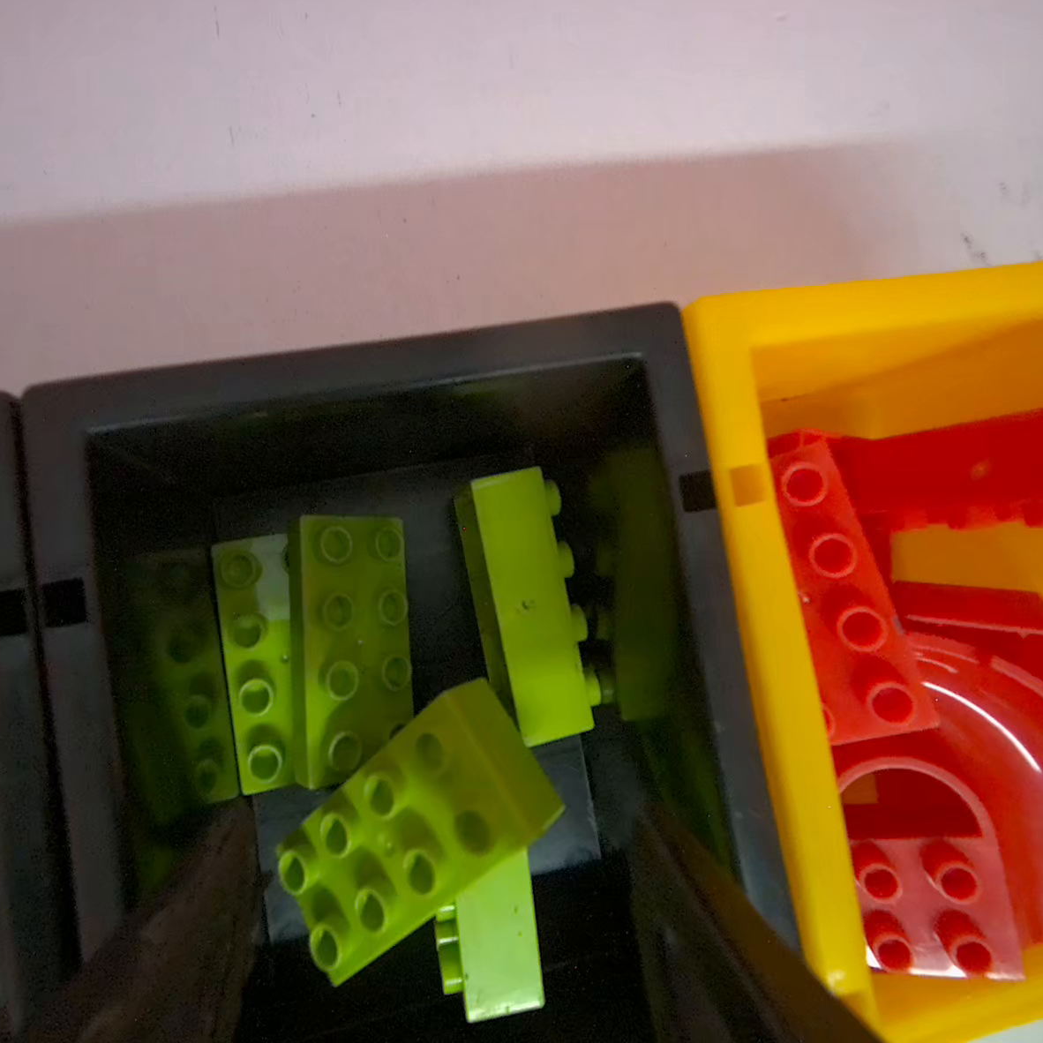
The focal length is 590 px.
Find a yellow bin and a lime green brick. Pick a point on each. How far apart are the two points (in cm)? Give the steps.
Yellow bin: at (941, 349), depth ≈ 13.4 cm
Lime green brick: at (452, 798), depth ≈ 12.7 cm
Gap across the image ≈ 14.4 cm
Depth gap = 13.4 - 12.7 = 0.7 cm
Straight-line distance = sqrt(gap across the image^2 + depth gap^2) = sqrt(14.4^2 + 0.7^2) = 14.4 cm
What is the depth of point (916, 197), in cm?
21.8
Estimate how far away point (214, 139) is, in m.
0.189
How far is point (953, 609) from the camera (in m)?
0.152
